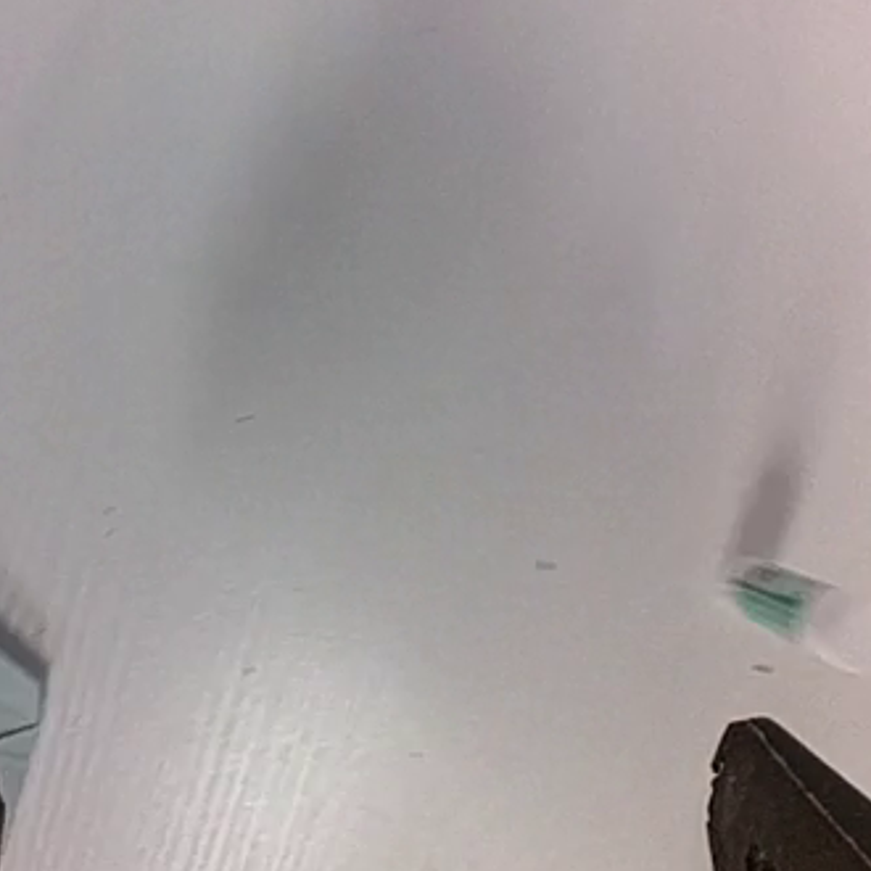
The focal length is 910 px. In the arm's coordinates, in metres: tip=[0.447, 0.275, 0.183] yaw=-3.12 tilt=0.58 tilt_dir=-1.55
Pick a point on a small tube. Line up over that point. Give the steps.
Small tube: pixel (803, 613)
Spot straight below the gripper: (354, 566)
Offset right in the picture ≈ 0.125 m
Offset up in the picture ≈ -0.014 m
Picture right, in the arm's axes = (cos(yaw), sin(yaw)) = (cos(-3.12), sin(-3.12)) = (-1.000, -0.022)
Picture up, in the arm's axes = (-sin(yaw), cos(yaw)) = (0.022, -1.000)
Move = offset right * picture right + offset up * picture up = 0.125 * (-1.000, -0.022) + (-0.014) * (0.022, -1.000) = (-0.125, 0.011) m
Target = tip + move = (0.447, 0.275) + (-0.125, 0.011) = (0.322, 0.286) m
Length of the move = sqrt((-0.125)^2 + 0.011^2) = 0.125 m
Lined up to begin with (within 0.02 m)? 0.125 >= 0.02, so no
